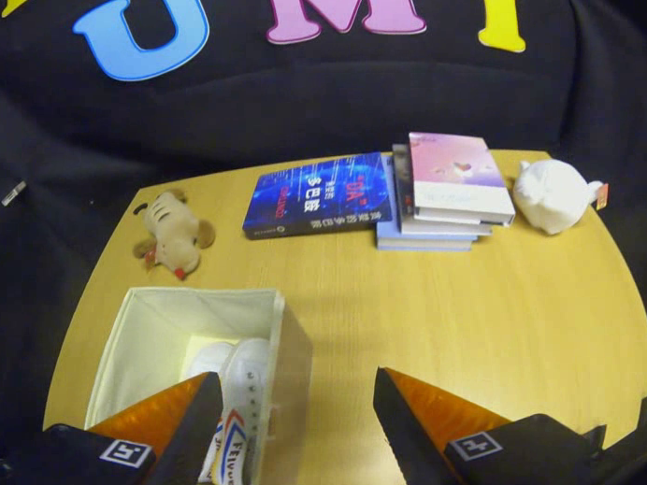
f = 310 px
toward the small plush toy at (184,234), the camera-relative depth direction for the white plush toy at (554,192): farther
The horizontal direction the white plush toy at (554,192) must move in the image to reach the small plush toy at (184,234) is left.
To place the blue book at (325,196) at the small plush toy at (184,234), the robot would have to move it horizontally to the left in the image.
